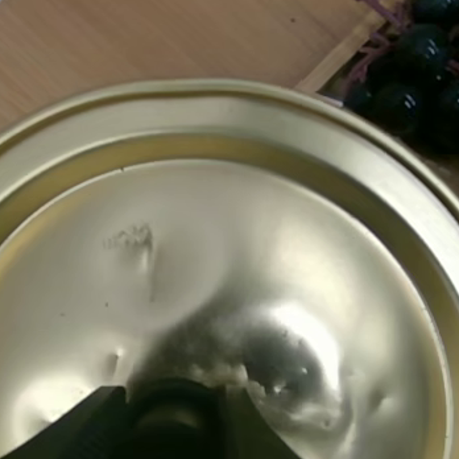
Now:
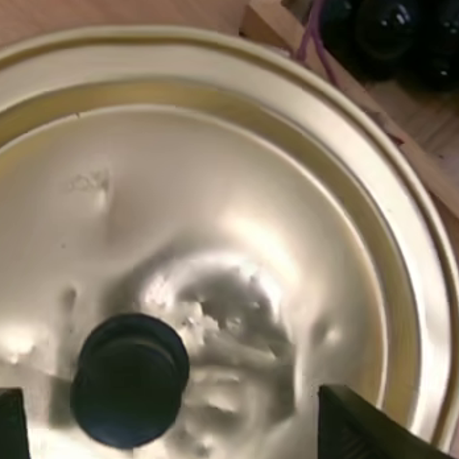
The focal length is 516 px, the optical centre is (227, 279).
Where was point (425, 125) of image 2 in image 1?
hidden
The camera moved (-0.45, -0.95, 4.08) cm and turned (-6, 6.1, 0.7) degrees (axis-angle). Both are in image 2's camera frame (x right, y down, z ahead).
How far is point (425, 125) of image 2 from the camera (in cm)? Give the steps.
Match in image 1: hidden, so can't triangulate
Depth ≈ 19.7 cm
